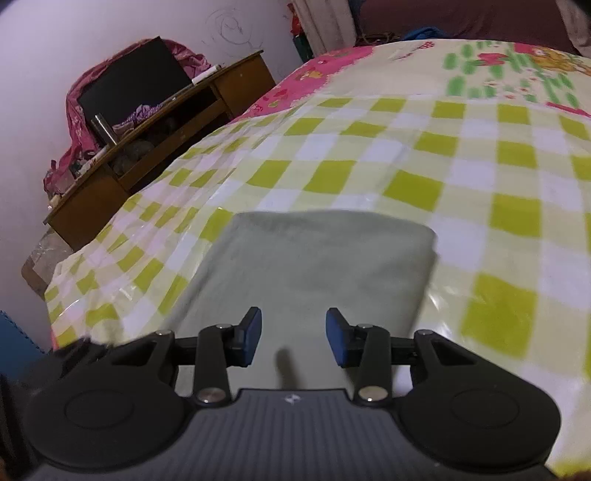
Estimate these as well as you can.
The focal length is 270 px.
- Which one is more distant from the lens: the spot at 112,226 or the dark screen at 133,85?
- My answer is the dark screen at 133,85.
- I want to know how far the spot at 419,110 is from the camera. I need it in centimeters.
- 37.0 cm or so.
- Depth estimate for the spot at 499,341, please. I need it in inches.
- Close to 5.2 in.
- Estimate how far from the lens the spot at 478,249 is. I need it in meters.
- It's roughly 0.183 m from the lens.
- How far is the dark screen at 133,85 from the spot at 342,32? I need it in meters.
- It comes to 1.539 m.
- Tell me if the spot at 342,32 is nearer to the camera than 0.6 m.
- No
